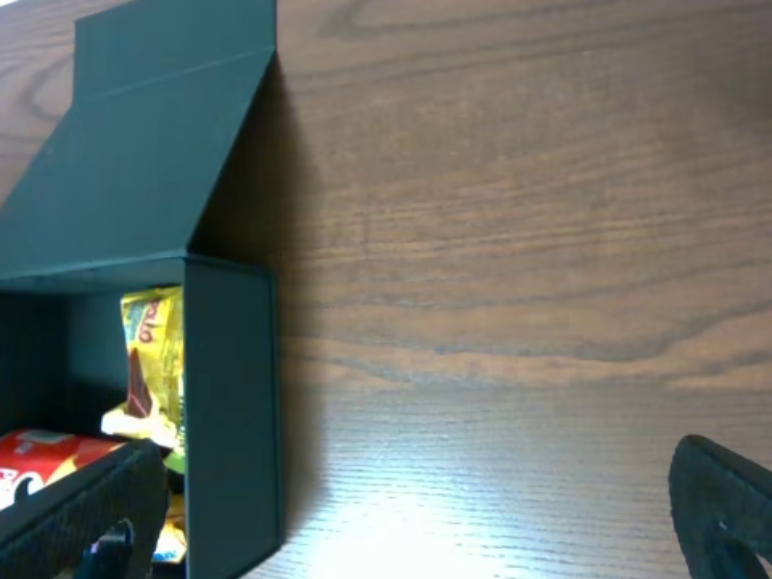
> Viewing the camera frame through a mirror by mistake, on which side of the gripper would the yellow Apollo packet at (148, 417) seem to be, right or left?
right
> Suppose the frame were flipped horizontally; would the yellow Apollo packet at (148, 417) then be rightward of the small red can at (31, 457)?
no
